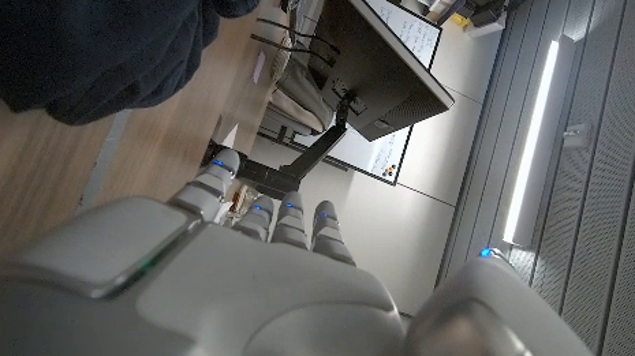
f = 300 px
<question>Estimate how far from the lens the dark cloth at (85, 11) is.</question>
<answer>~13.1 cm</answer>
<question>How far into the scene is the spot at (434, 162), counting from the camera?</question>
<answer>~234.0 cm</answer>
<question>For this image, determine the depth of the spot at (605, 336).</question>
<answer>~111.4 cm</answer>
<question>Length of the straight line joining the spot at (630, 322) and the spot at (7, 22)?</question>
<answer>~170.3 cm</answer>
<question>Which one is more distant from the lens: the spot at (7, 22) or the spot at (404, 304)?</question>
<answer>the spot at (404, 304)</answer>
<question>Please report the distance between the lens and the spot at (260, 18).</question>
<answer>~59.2 cm</answer>
<question>Say whether the spot at (630, 322) is located less than 200 cm from the camera that shot this. Yes or no?</question>
<answer>yes</answer>
